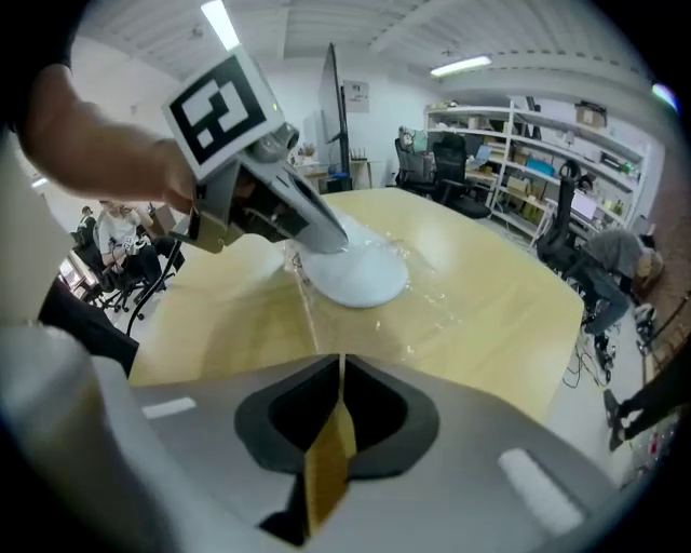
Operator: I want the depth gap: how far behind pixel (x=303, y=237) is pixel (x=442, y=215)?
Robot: Approximately 18.7cm.
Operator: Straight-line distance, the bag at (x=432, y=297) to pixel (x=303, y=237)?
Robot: Approximately 14.3cm.
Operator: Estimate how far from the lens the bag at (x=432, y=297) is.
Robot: Approximately 15.9cm.
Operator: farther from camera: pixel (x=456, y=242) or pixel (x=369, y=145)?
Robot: Pixel (x=369, y=145).
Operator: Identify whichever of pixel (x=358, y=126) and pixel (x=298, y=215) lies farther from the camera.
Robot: Pixel (x=358, y=126).
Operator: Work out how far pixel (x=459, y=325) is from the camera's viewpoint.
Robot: Approximately 13.0cm.
